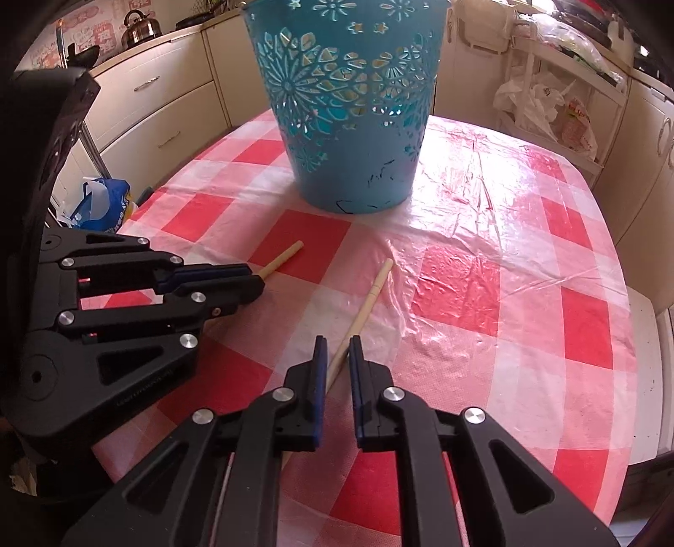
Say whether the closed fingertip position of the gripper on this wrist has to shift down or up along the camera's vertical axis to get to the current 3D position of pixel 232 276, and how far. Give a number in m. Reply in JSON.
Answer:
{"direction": "up", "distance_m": 0.039}

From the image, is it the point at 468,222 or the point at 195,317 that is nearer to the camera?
the point at 195,317

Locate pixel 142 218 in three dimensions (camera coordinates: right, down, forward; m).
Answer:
(-0.211, -0.069, 0.214)

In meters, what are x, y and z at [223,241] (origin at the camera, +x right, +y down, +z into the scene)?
(-0.088, -0.031, 0.183)

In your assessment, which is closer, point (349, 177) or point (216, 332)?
point (216, 332)

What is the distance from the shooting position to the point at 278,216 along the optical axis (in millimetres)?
194

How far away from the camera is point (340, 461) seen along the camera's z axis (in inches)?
3.87

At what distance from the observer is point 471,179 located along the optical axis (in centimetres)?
20.8

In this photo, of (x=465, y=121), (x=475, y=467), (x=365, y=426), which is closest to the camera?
(x=475, y=467)

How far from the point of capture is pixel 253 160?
25.1cm

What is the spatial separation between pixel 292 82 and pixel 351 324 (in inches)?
5.43

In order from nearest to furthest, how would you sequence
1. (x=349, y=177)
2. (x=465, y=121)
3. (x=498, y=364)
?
(x=498, y=364), (x=349, y=177), (x=465, y=121)

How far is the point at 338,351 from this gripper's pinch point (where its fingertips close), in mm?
2

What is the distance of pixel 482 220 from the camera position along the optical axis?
0.582 ft

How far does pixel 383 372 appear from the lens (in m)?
0.091

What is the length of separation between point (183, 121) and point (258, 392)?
1.397 m

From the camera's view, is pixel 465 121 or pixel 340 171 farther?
pixel 465 121

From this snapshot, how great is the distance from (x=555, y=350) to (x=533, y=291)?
1.73 inches

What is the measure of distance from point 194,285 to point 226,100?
1.514 m

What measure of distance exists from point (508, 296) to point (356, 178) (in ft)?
0.410

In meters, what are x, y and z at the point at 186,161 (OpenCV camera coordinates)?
(-0.796, -0.632, 1.081)

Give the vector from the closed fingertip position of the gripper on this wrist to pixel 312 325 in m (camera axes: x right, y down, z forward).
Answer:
(-0.015, -0.013, 0.011)

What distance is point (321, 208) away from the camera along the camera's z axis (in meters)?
0.194

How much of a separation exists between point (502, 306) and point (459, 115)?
3.174 feet

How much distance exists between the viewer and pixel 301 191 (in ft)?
0.653

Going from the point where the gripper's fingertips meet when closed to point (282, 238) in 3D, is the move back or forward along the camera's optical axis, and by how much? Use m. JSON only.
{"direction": "forward", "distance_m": 0.051}

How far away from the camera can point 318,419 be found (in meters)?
0.067
